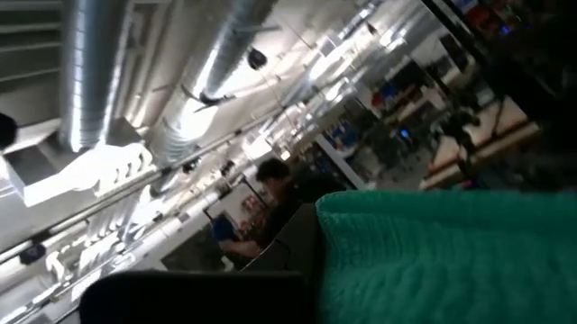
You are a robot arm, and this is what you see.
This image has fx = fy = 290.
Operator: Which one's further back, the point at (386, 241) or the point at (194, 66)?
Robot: point at (194, 66)
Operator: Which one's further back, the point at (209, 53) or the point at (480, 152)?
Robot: point at (209, 53)
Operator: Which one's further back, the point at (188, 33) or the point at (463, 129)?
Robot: point at (188, 33)
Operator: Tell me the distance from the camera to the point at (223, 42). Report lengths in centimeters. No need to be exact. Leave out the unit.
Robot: 243
